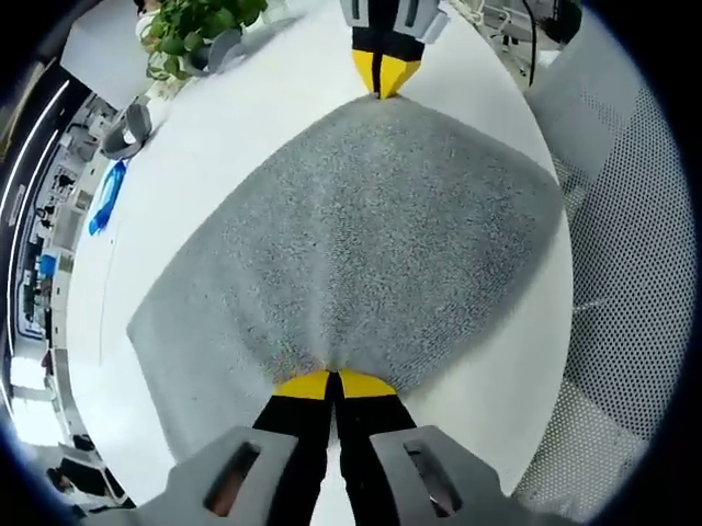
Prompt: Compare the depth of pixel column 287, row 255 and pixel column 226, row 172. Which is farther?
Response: pixel column 226, row 172

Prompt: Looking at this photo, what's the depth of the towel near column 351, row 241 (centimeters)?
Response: 12.9 cm from the camera.

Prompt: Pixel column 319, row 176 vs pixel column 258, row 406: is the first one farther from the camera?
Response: yes

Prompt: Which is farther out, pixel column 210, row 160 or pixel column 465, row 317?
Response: Pixel column 210, row 160 is more distant.

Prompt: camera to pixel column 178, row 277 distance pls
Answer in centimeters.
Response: I'd say 17.0 cm.

